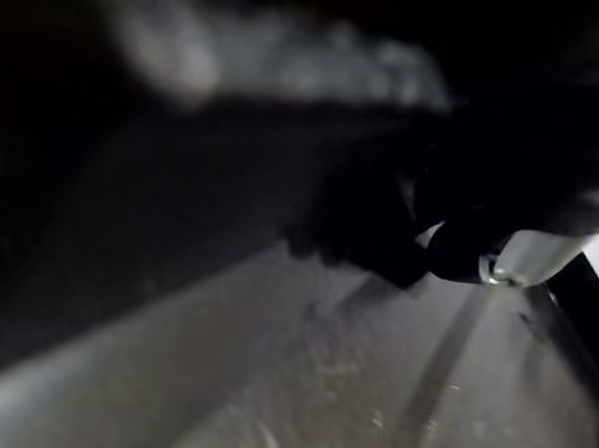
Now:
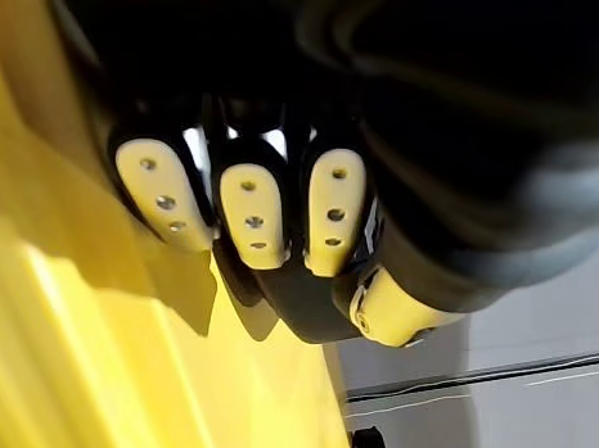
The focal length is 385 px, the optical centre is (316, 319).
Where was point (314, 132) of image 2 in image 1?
moved
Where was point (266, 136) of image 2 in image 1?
moved
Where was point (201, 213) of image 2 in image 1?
moved
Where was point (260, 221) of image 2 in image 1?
moved
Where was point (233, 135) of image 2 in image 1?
moved
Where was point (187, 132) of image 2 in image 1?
moved
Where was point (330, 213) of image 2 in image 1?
moved
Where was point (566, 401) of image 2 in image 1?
out of view
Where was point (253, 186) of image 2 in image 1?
moved
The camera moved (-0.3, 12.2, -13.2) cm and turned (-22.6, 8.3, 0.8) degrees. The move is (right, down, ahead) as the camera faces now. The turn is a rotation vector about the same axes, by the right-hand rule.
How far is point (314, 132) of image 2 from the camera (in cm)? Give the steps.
Match in image 1: it moved, so can't triangulate
Depth ≈ 7.8 cm
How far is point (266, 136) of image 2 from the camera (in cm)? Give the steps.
Match in image 1: it moved, so can't triangulate
Depth ≈ 8.1 cm
